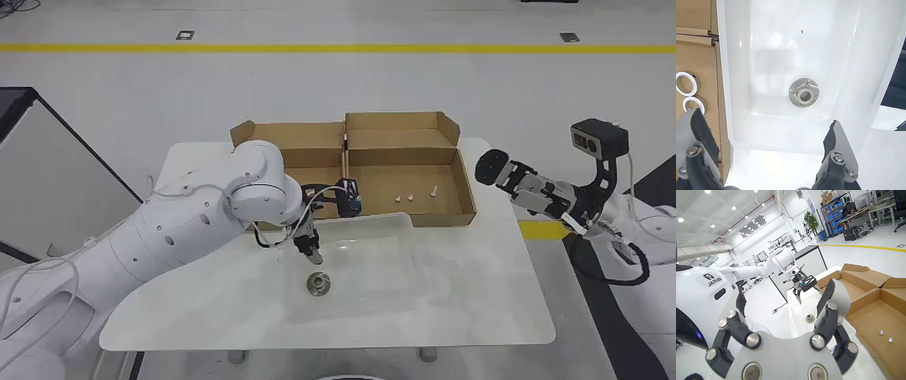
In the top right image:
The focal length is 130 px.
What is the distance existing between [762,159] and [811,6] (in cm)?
32.8

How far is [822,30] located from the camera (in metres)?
0.234

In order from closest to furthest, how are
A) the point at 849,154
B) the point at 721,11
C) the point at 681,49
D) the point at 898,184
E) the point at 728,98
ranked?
the point at 849,154 < the point at 721,11 < the point at 728,98 < the point at 681,49 < the point at 898,184

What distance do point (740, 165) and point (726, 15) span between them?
13.07 inches

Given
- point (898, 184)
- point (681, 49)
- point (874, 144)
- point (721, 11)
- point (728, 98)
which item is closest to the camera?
point (721, 11)

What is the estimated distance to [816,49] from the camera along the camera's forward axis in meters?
0.241

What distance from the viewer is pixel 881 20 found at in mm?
225

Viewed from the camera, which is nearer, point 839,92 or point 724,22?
point 724,22

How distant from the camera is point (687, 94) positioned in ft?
0.739

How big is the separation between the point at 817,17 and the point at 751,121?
0.740 feet

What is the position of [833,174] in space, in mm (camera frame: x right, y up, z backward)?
(26, -46, -74)

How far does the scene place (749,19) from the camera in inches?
8.52

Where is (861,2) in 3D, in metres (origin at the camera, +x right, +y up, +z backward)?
(0.108, 0.142, -0.228)

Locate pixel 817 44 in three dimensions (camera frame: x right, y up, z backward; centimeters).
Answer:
(4.3, 8.4, -23.9)

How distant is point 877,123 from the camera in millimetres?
709

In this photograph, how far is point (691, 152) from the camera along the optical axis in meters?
0.062

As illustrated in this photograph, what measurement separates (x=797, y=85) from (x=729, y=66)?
0.134 meters

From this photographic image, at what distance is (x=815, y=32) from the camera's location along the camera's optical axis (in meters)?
0.233

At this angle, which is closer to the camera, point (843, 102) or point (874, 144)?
point (843, 102)

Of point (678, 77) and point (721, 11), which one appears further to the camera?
point (678, 77)

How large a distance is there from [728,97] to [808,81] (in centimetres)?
15.1

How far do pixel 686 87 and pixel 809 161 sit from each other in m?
0.334

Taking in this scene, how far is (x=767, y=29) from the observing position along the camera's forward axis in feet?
0.734
